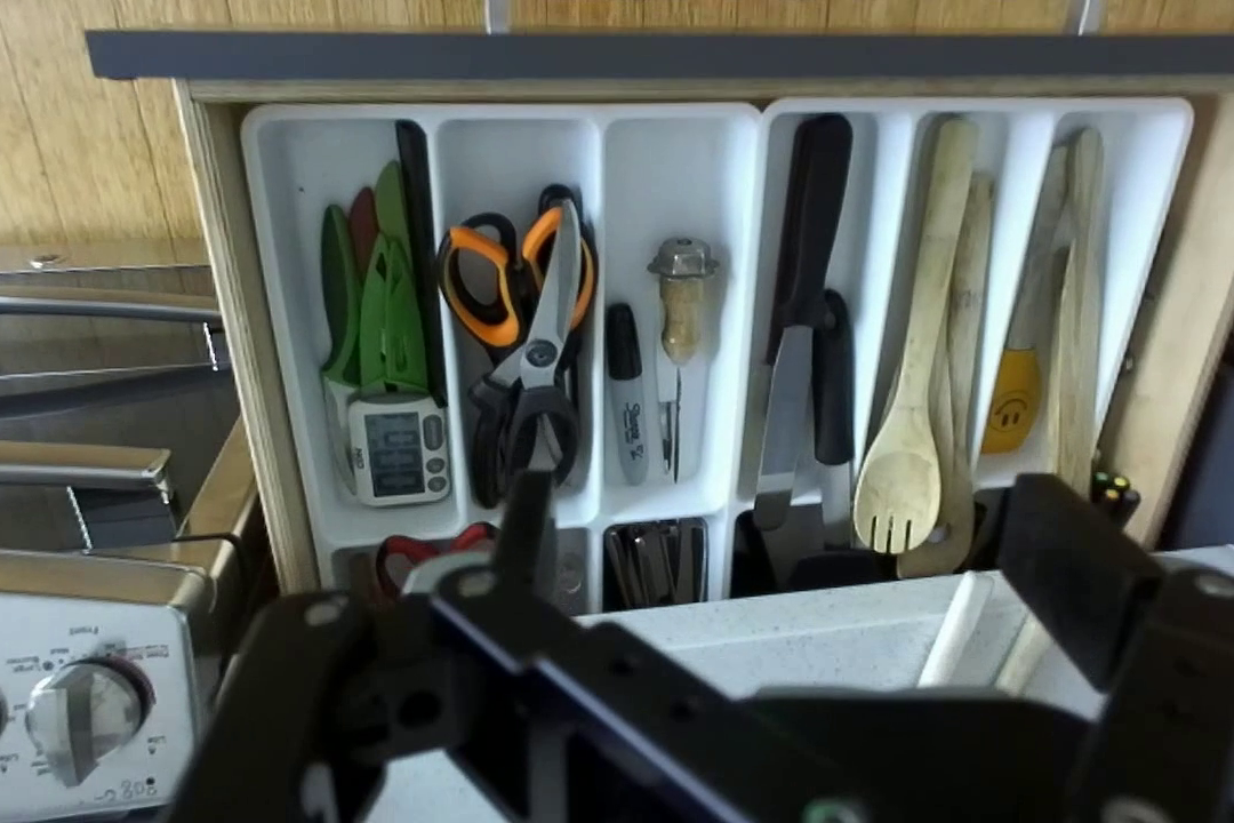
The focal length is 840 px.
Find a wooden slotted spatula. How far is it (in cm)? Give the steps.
Pixel: (896, 498)
Edges: (887, 552), (972, 124)
Apparent size = √((972 - 887)² + (552 - 124)²) = 436 px
Physical size ≈ 29.6 cm
Depth = focal length × physical size / apparent size = 840 × 29.6 / 436 = 57.0 cm
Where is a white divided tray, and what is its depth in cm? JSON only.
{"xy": [673, 167], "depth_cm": 51.1}
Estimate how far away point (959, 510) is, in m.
0.626
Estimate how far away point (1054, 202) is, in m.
0.575
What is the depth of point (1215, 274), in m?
0.558
